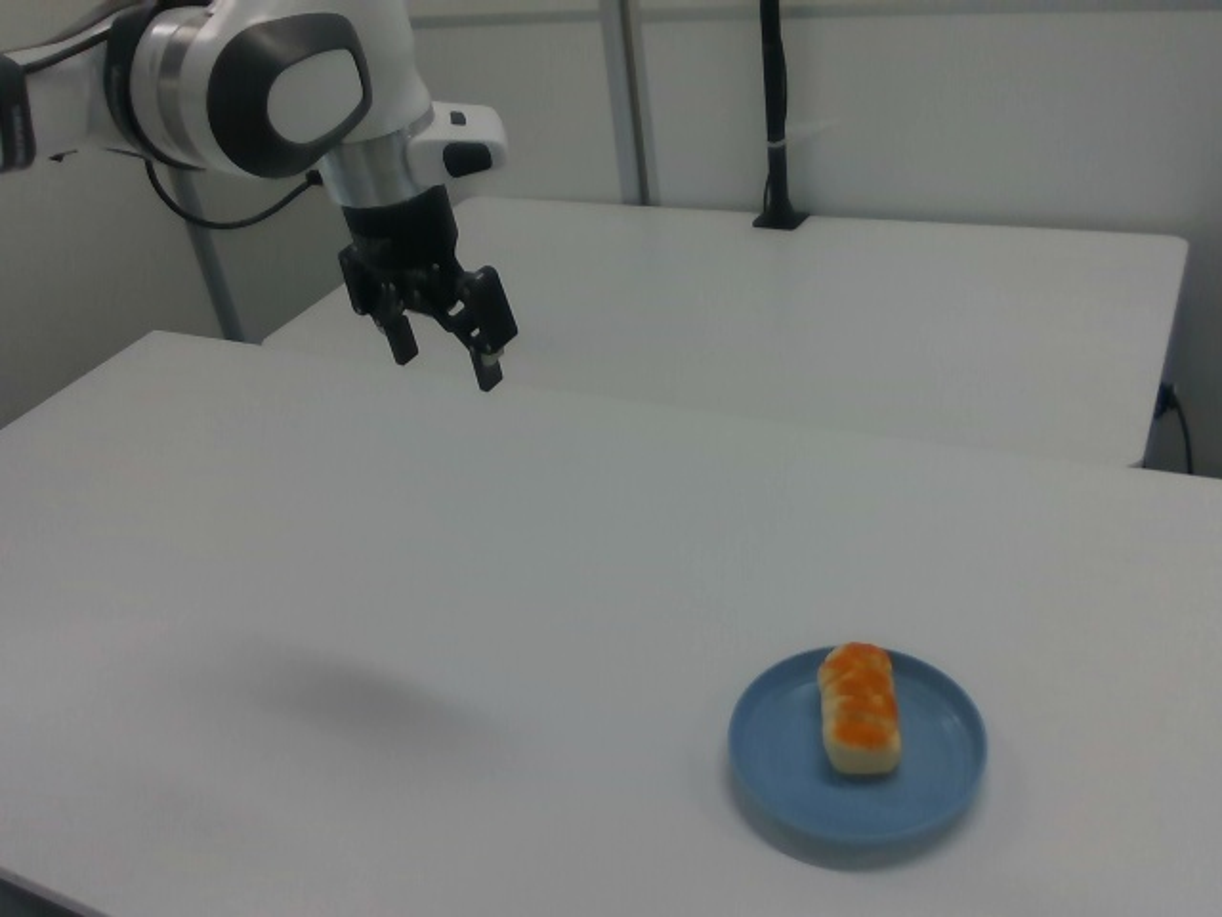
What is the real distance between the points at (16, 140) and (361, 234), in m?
0.226
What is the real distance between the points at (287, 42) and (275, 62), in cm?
1.5
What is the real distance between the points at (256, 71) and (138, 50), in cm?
9.0
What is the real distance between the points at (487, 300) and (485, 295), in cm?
1.1
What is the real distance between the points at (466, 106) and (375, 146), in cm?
9.5
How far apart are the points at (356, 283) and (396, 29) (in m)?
0.226
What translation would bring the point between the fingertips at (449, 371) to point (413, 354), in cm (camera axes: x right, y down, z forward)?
-3.3, -1.6, 2.5
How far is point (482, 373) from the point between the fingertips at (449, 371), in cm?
5.3
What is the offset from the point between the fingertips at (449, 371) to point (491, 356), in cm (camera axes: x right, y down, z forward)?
3.9, -0.8, -4.6
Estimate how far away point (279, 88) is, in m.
0.669
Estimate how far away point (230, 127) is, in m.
0.668
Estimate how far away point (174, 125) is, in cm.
68.7
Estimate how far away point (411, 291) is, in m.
0.859
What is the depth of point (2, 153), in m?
0.665
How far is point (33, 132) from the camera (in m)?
0.679
